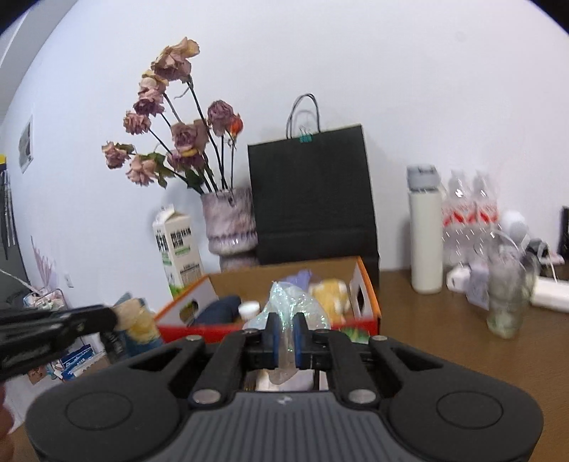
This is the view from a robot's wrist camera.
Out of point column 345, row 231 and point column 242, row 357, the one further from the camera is point column 345, row 231.
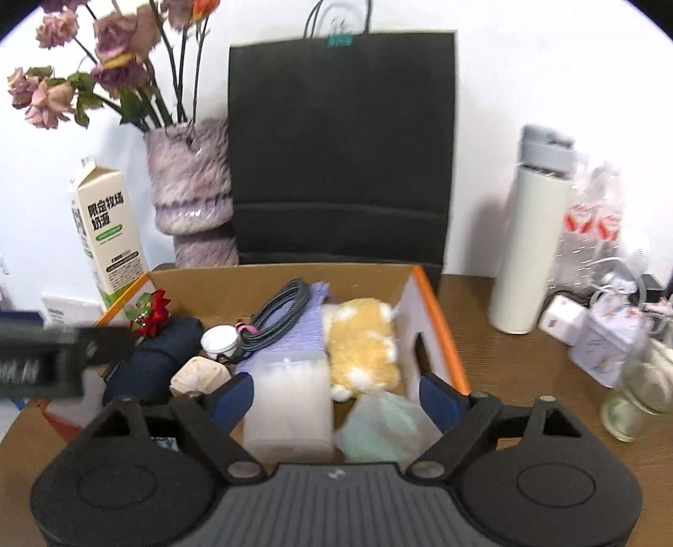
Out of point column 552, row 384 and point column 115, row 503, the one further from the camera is point column 552, row 384.
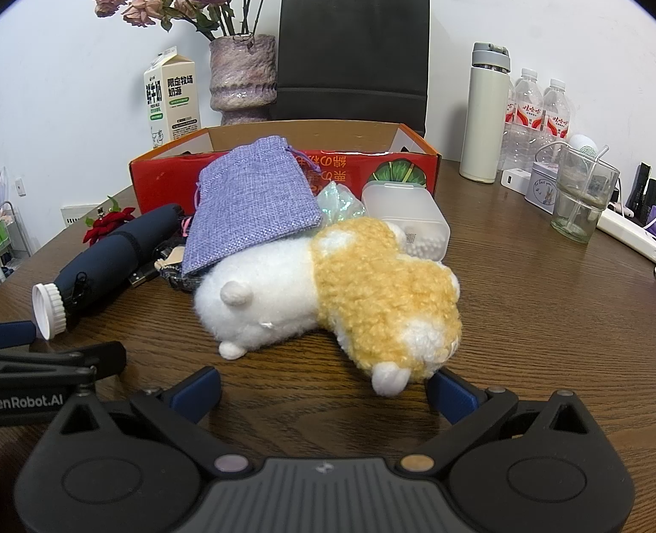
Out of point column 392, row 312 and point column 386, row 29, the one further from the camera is point column 386, row 29.
